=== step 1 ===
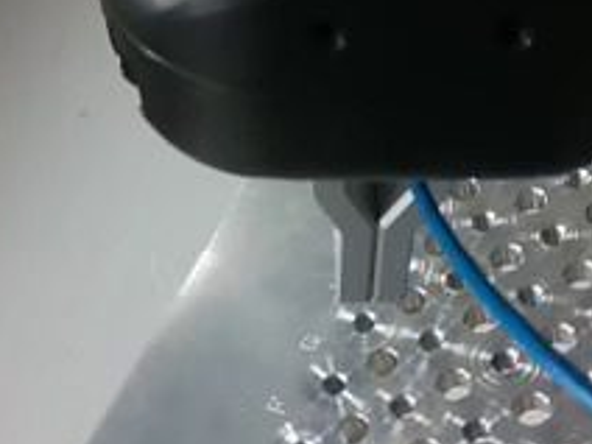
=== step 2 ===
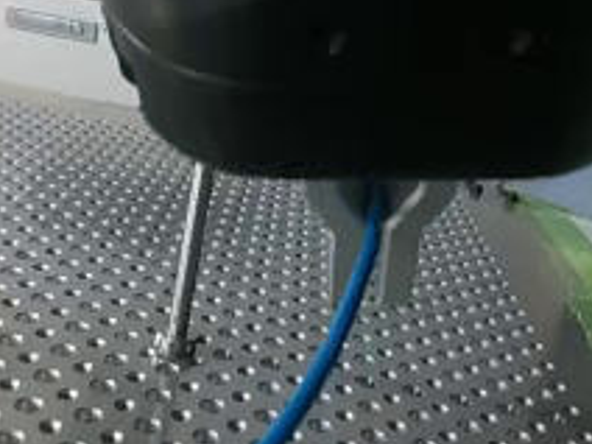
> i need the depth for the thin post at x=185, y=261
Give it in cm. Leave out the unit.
32.9
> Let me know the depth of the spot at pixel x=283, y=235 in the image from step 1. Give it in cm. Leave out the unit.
26.4
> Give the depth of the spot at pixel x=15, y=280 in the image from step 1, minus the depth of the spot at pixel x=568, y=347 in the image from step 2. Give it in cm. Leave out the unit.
-13.1
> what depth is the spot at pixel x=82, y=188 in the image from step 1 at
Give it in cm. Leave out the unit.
30.8
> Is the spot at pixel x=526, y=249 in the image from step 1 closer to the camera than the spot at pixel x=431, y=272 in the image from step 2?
Yes
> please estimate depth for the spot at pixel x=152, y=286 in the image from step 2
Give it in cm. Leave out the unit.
39.3
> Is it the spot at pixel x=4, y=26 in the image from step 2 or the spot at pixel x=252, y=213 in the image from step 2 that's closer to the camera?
spot at pixel x=252, y=213 in the image from step 2
